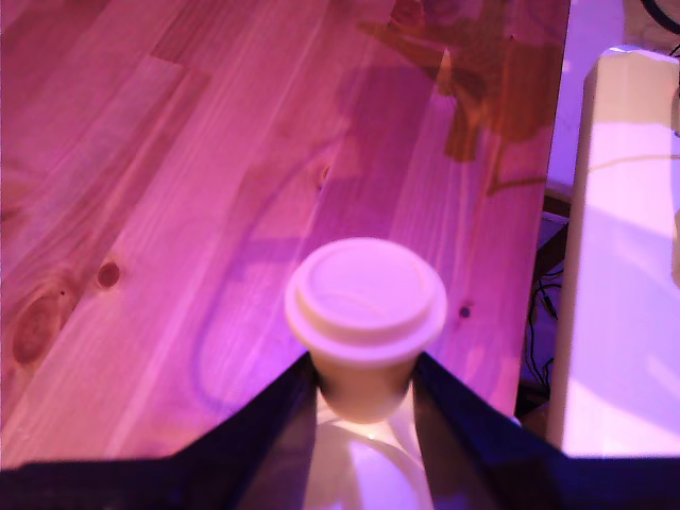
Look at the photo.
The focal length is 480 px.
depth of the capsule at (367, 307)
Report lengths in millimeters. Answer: 94 millimetres.
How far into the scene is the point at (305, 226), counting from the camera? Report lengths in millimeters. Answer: 274 millimetres.
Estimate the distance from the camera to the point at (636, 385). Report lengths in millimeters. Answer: 234 millimetres.
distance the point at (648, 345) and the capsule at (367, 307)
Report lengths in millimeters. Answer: 214 millimetres.
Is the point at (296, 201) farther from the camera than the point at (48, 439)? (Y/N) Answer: Y.
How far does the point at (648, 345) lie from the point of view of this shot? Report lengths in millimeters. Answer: 243 millimetres.
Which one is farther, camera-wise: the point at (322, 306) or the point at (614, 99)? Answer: The point at (614, 99).
